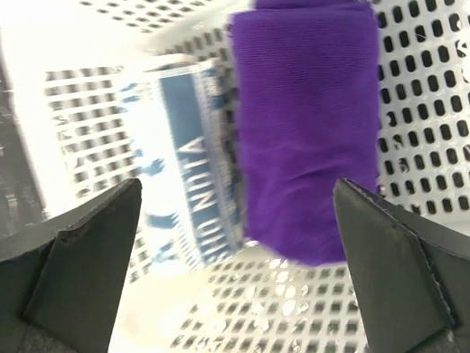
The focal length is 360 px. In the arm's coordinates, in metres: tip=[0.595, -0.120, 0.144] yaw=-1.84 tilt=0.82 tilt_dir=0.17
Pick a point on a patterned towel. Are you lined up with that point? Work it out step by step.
Patterned towel: at (173, 104)
Where the gripper would land if lowered vertically: (275, 162)
Error right in the image ~ -0.077 m
Error up in the image ~ 0.031 m
Image right, in the arm's axes = (cos(yaw), sin(yaw)) = (cos(-1.84), sin(-1.84)) = (-0.266, -0.964)
Image up, in the arm's axes = (-sin(yaw), cos(yaw)) = (0.964, -0.266)
Move = error right * image right + error up * image up = -0.077 * (-0.266, -0.964) + 0.031 * (0.964, -0.266) = (0.050, 0.066) m
New position = tip + move = (0.595, -0.120) + (0.050, 0.066) = (0.645, -0.054) m
Distance to move = sqrt(0.050**2 + 0.066**2) = 0.083 m
Lined up (within 0.02 m)? 0.083 >= 0.02, so no
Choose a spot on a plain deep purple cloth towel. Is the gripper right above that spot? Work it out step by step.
Plain deep purple cloth towel: at (305, 49)
Where the gripper would land if lowered vertically: (275, 162)
Error right in the image ~ 0.017 m
Error up in the image ~ 0.060 m
Image right, in the arm's axes = (cos(yaw), sin(yaw)) = (cos(-1.84), sin(-1.84)) = (-0.266, -0.964)
Image up, in the arm's axes = (-sin(yaw), cos(yaw)) = (0.964, -0.266)
Move = error right * image right + error up * image up = 0.017 * (-0.266, -0.964) + 0.060 * (0.964, -0.266) = (0.053, -0.032) m
New position = tip + move = (0.595, -0.120) + (0.053, -0.032) = (0.648, -0.152) m
Distance to move = sqrt(0.053**2 + (-0.032)**2) = 0.062 m
Lined up (within 0.02 m)? 0.062 >= 0.02, so no
